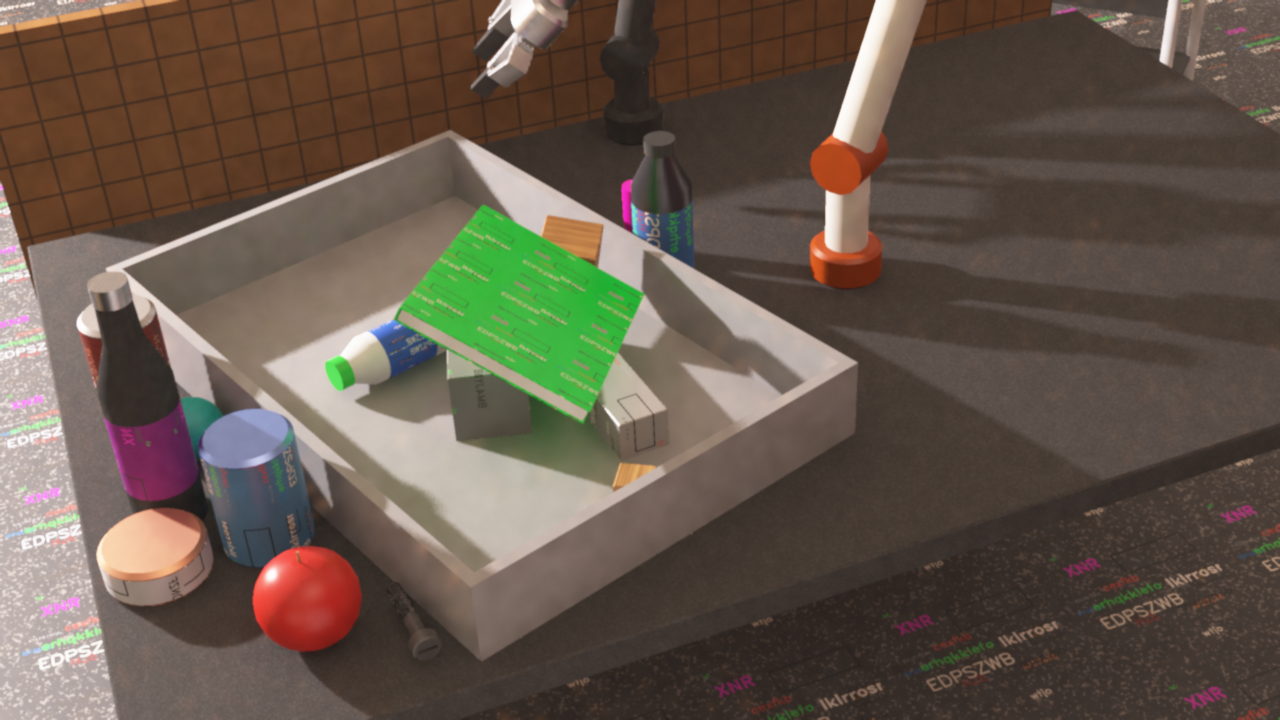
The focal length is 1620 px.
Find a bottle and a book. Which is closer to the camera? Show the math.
Bottle: pixel (663, 199), depth ≈ 153.1 cm
Book: pixel (524, 312), depth ≈ 135.0 cm
Comparison: 135.0 < 153.1
Closer to the camera: book
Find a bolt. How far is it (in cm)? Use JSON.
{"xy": [420, 635], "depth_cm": 119.9}
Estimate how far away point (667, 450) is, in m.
1.396
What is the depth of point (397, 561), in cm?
125.7
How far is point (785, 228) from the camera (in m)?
1.696
